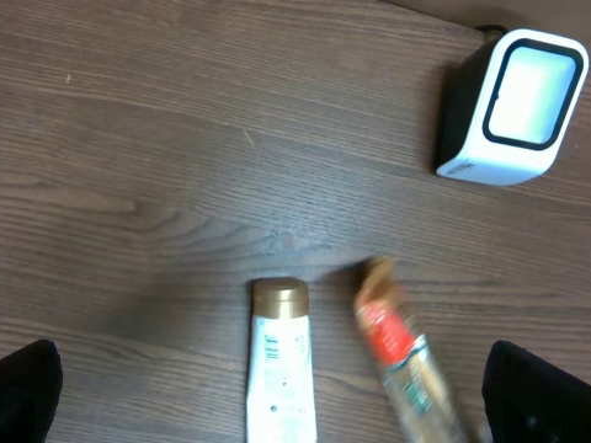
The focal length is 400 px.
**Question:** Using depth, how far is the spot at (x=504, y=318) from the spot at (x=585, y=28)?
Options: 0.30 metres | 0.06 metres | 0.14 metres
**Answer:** 0.30 metres

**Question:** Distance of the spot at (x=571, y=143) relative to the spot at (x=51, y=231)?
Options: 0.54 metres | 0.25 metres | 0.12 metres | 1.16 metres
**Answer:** 0.54 metres

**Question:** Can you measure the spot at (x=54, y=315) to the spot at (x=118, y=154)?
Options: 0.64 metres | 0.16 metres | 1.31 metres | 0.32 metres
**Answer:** 0.16 metres

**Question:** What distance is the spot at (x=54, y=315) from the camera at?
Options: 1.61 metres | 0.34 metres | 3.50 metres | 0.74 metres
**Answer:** 0.34 metres

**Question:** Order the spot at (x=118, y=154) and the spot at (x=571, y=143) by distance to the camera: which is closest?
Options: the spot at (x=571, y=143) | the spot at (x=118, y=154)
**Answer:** the spot at (x=118, y=154)

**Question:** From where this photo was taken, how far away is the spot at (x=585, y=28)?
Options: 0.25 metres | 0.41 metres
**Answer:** 0.41 metres

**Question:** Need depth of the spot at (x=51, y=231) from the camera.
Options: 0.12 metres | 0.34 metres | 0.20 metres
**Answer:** 0.34 metres

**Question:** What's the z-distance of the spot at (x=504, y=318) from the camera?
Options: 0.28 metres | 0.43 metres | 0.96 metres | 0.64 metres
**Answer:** 0.43 metres

